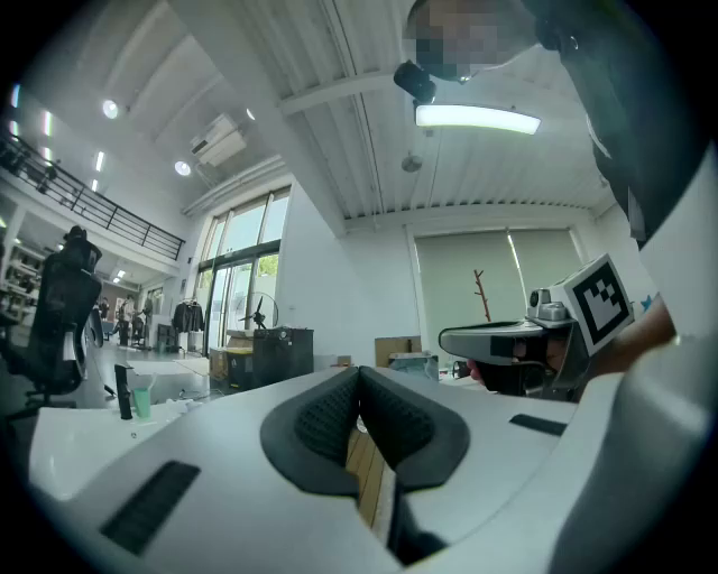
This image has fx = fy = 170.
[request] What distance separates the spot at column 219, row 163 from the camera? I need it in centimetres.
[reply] Approximately 378.1 centimetres.
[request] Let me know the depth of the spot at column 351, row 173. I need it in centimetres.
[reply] Approximately 204.2 centimetres.
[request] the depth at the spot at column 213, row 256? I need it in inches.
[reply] Approximately 181.3 inches.
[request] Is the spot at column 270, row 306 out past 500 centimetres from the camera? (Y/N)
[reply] N.
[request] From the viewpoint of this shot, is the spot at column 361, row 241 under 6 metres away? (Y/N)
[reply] Y.
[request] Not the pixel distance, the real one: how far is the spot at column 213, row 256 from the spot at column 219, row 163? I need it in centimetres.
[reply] Approximately 306.3 centimetres.
